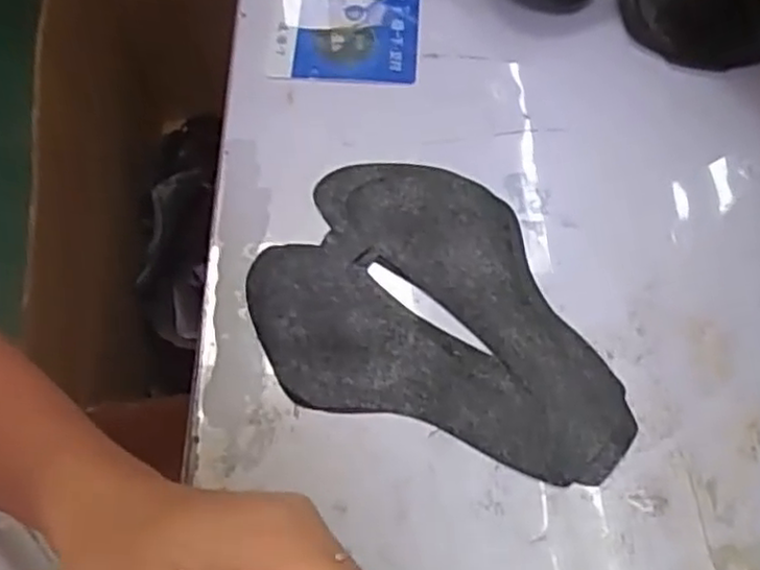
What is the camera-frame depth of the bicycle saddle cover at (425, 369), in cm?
49.5
